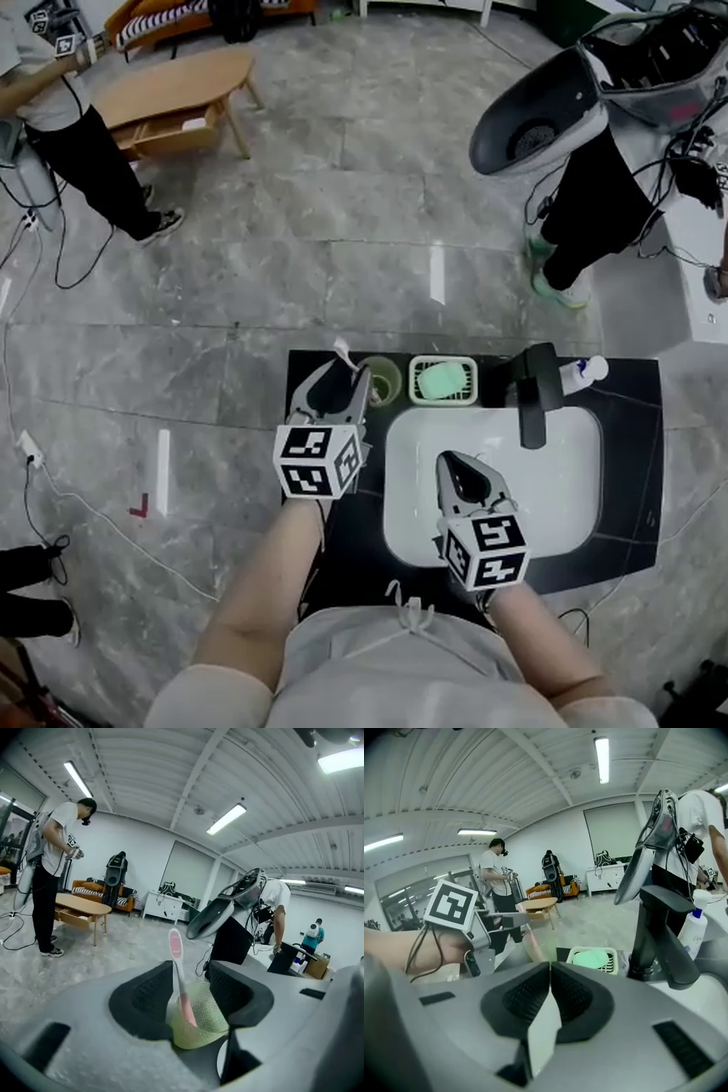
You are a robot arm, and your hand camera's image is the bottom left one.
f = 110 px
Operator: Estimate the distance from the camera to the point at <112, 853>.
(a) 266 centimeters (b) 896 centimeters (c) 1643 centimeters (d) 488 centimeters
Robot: a
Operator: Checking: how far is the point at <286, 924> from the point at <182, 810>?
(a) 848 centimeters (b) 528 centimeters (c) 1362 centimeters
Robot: b
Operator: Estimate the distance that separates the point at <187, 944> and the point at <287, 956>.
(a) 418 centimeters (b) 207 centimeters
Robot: b
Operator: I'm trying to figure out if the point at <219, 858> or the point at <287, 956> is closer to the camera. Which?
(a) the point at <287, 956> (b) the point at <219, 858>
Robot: a
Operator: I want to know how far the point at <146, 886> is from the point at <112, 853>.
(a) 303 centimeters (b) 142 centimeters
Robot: b
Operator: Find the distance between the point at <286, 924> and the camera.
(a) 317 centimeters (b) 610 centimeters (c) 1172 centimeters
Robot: a
